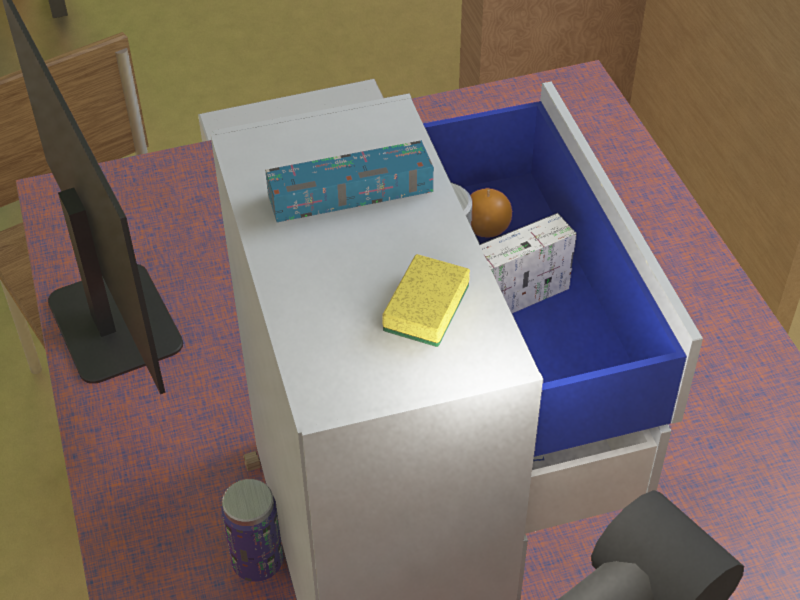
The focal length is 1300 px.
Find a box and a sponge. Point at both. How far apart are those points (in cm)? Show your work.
Box: pixel (349, 181), depth ≈ 139.3 cm
Sponge: pixel (426, 300), depth ≈ 129.2 cm
Offset across the image ≈ 15.1 cm
Depth offset = 139.3 - 129.2 = 10.1 cm
Total distance = √(offset across the image² + depth offset²) = √(15.1² + 10.1²) = 18.2 cm
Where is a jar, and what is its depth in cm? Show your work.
Position in the image: (252, 530)
Edge pixels: (226, 534), (278, 526)
Size in pixels = √((278 - 226)² + (534 - 526)²) = 53 px
Actual size ≈ 6.9 cm
Depth = focal length · actual size / size in pixels = 1300 · 6.9 / 53 = 169.2 cm
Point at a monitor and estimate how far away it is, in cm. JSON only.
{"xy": [94, 244], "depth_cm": 195.9}
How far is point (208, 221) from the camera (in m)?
2.281
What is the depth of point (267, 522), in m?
1.704
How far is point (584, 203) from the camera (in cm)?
150.2
